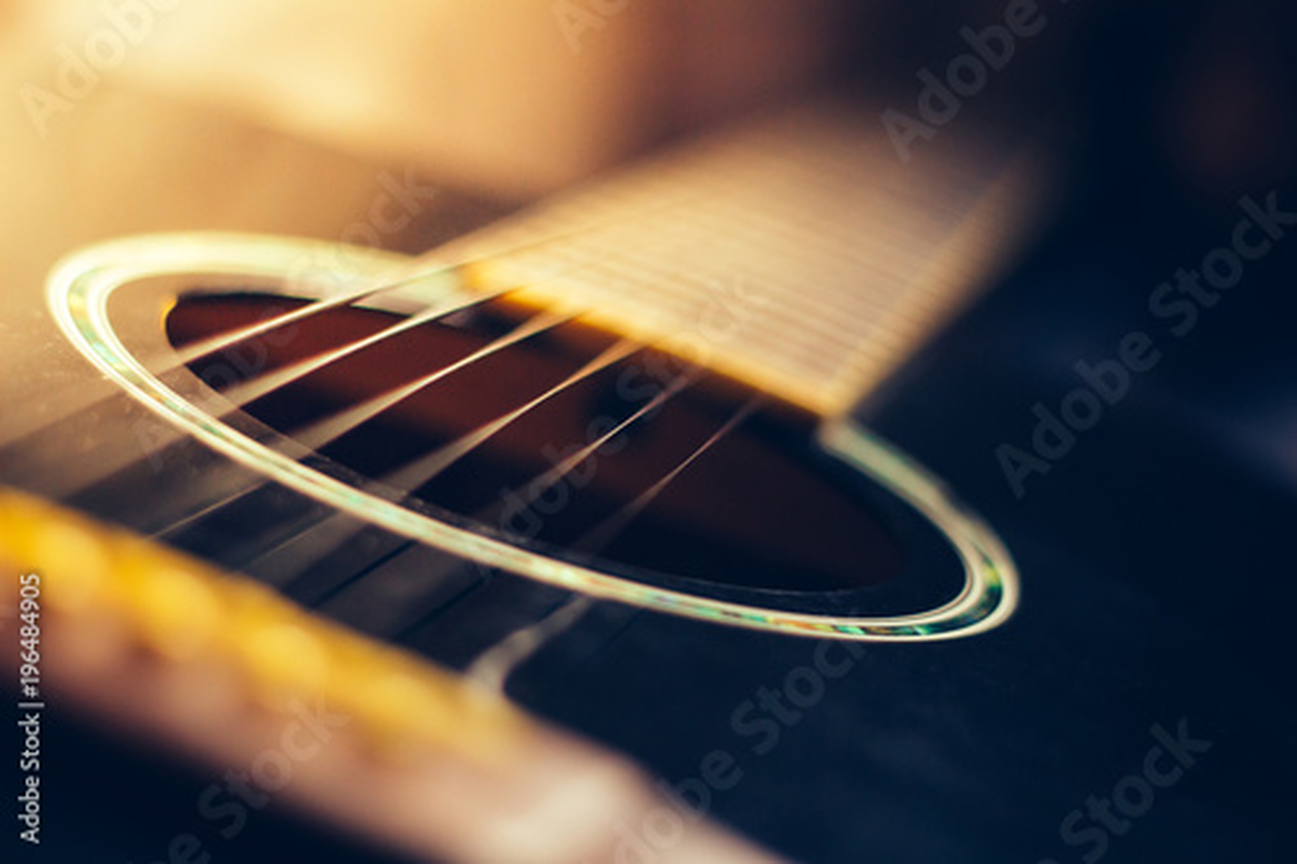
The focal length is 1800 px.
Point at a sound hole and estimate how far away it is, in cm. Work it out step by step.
Pixel: (561, 444)
Opposite edges: (167, 320), (898, 548)
Size in the image = √((898 - 167)² + (548 - 320)²) = 766 px
Real size ≈ 9.5 cm
Depth = focal length · real size / size in the image = 1800 · 9.5 / 766 = 22.3 cm
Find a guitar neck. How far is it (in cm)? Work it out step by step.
Pixel: (776, 252)
Opposite edges: (418, 263), (1020, 232)
Size in the image = √((1020 - 418)² + (263 - 232)²) = 603 px
Real size ≈ 10.0 cm
Depth = focal length · real size / size in the image = 1800 · 10.0 / 603 = 29.9 cm
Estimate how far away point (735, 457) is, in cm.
23.3
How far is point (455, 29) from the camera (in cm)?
34.6
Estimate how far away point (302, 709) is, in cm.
14.3
